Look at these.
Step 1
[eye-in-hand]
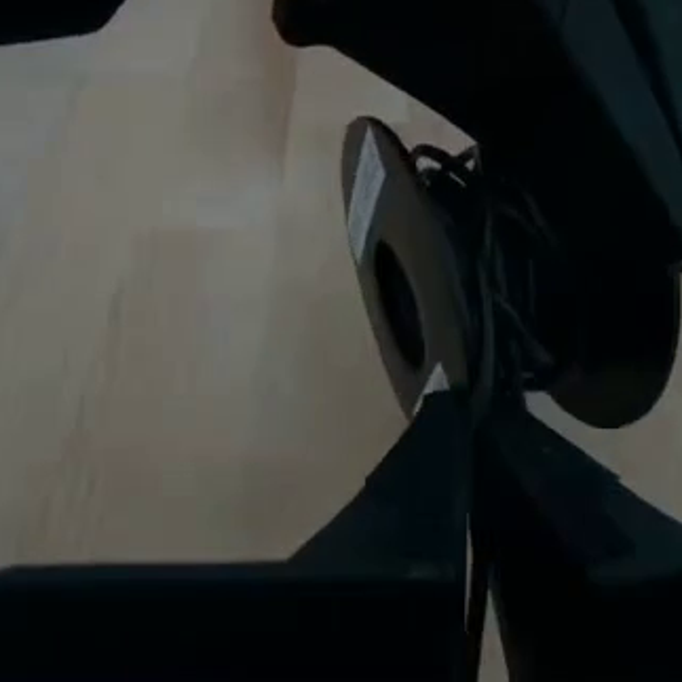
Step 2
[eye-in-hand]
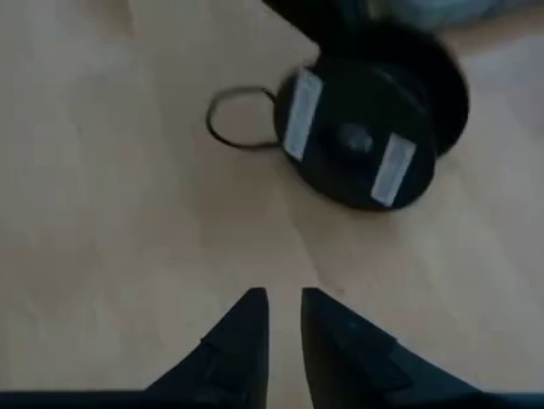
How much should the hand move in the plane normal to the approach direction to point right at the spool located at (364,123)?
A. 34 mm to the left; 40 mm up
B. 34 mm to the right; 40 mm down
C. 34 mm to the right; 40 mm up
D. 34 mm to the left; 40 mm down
C
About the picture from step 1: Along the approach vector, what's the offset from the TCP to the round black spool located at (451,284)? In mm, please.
8 mm.
